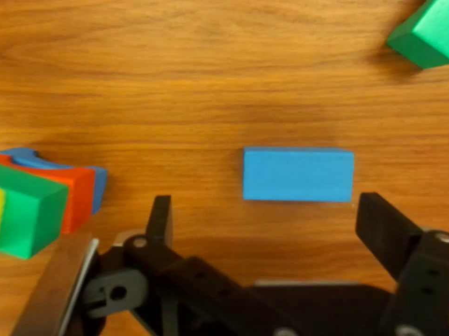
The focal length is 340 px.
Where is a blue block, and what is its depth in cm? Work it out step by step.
Pixel: (290, 173)
Edges: (243, 173), (352, 175)
Apparent size = √((352 - 243)² + (175 - 173)²) = 109 px
Actual size ≈ 5.9 cm
Depth = focal length · actual size / apparent size = 340 · 5.9 / 109 = 18.4 cm
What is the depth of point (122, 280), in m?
0.111
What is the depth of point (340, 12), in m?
0.209
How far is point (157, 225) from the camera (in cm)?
12.6
